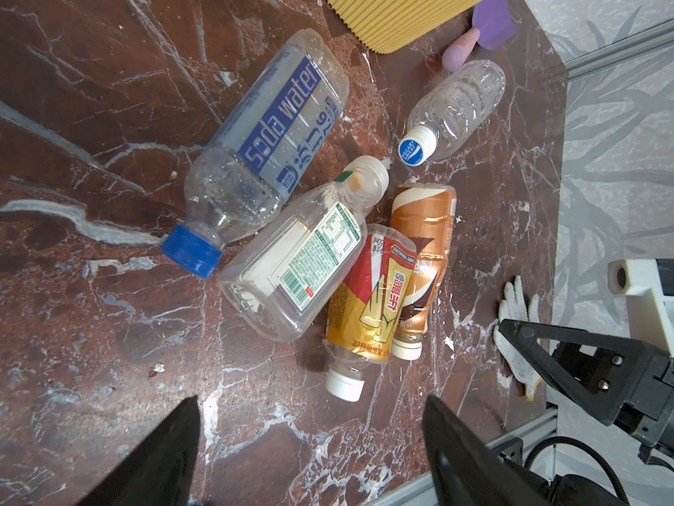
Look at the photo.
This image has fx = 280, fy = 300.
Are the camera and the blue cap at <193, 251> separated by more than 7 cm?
yes

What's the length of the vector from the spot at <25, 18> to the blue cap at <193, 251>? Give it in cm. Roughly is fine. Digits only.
14

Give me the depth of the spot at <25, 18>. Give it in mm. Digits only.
133

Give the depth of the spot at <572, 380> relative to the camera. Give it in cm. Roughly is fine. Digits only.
25

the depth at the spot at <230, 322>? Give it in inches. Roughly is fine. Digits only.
8

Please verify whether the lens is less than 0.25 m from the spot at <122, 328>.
yes

